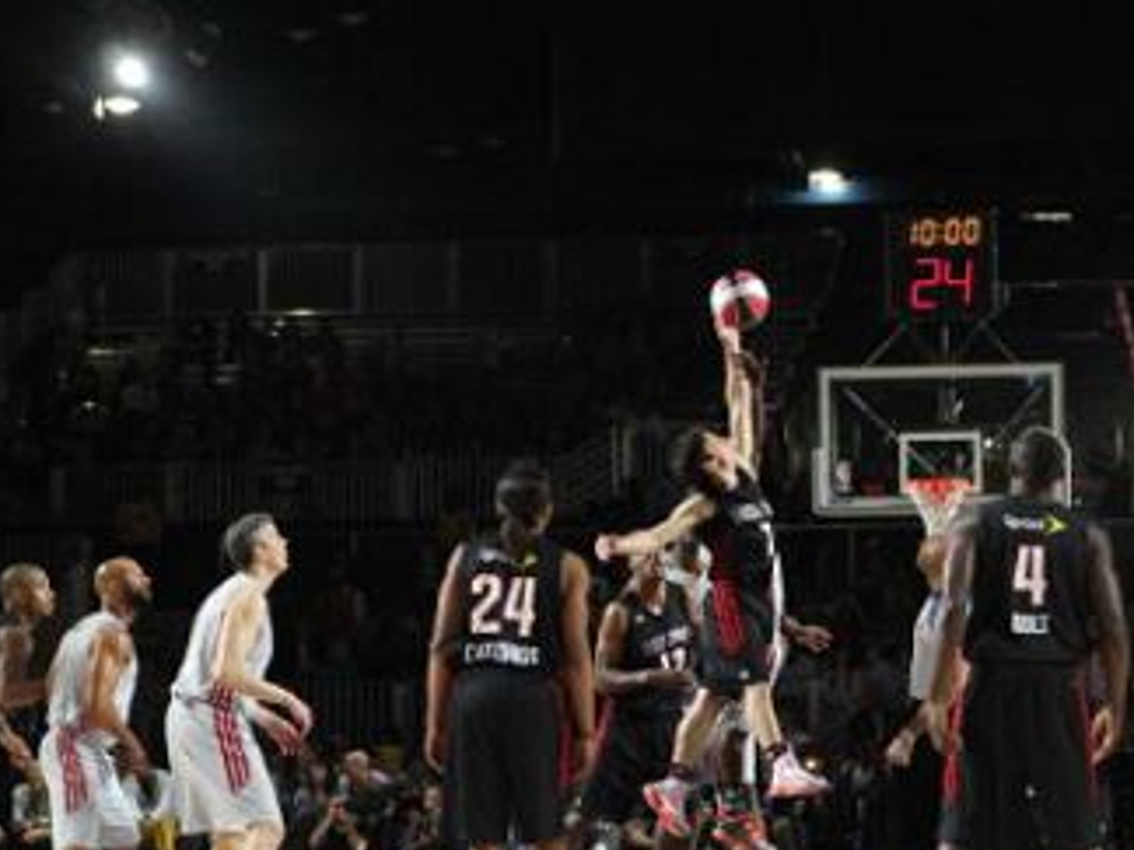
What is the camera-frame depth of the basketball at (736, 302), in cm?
1175.8
